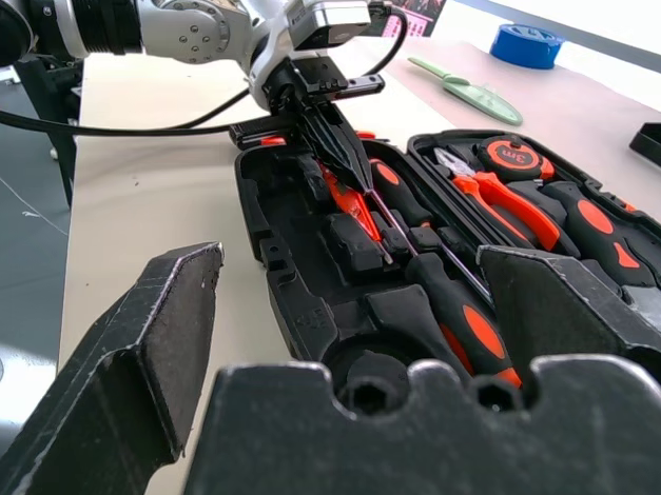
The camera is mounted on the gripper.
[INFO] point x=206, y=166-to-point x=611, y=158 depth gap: 5.2 inches.
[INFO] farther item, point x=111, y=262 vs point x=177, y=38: Point x=177, y=38.
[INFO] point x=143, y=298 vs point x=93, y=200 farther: Point x=93, y=200.
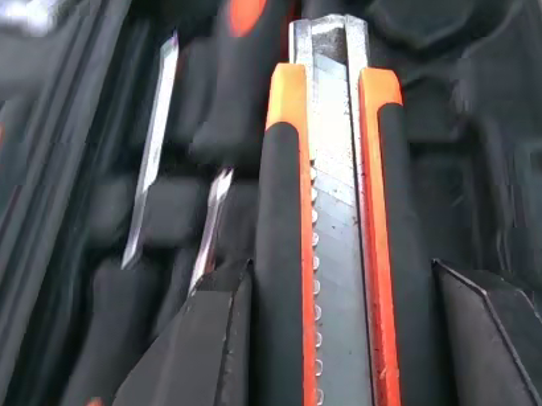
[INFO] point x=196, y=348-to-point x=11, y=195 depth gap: 3.5 inches.
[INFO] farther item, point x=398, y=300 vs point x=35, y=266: Point x=35, y=266.
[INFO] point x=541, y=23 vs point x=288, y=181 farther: Point x=541, y=23.
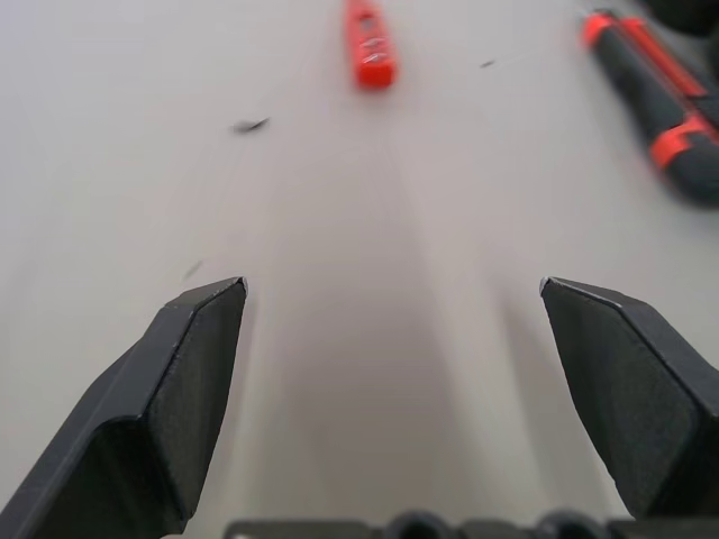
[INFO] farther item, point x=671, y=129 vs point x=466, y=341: Point x=671, y=129.
